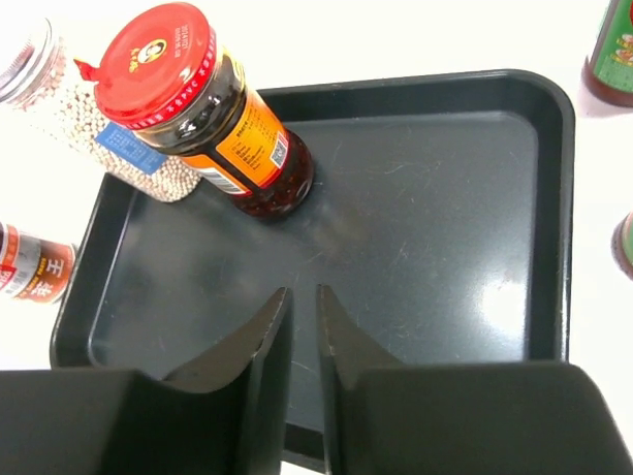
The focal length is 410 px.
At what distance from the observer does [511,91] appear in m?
0.246

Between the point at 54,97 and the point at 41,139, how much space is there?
0.263 m

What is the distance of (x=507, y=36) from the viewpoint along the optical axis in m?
0.274

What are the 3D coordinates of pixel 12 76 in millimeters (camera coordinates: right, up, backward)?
(-155, 82, -206)

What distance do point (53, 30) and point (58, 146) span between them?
240mm

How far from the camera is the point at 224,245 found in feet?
0.999

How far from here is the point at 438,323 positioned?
232 millimetres

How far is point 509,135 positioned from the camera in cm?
25.2

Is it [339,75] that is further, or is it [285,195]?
[339,75]

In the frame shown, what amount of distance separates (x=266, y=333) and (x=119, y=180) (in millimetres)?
303

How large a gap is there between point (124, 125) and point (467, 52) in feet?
0.750

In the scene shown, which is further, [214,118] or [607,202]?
[607,202]

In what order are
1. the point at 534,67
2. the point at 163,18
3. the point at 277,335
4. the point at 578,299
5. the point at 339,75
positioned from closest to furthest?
the point at 277,335 < the point at 163,18 < the point at 578,299 < the point at 534,67 < the point at 339,75

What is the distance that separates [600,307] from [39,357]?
0.408 metres

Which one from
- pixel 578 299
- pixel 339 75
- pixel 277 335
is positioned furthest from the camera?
pixel 339 75

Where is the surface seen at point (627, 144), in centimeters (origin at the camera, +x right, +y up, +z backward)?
(17.5, 5.3, -22.6)

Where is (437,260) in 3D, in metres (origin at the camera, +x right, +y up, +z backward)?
(0.073, -0.014, -0.244)

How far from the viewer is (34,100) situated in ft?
0.717

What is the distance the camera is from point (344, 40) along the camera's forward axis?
325 millimetres

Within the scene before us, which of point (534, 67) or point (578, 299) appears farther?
point (534, 67)

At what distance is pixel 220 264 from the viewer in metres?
0.300

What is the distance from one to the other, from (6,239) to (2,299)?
0.120 meters

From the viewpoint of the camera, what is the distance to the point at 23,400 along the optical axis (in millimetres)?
32
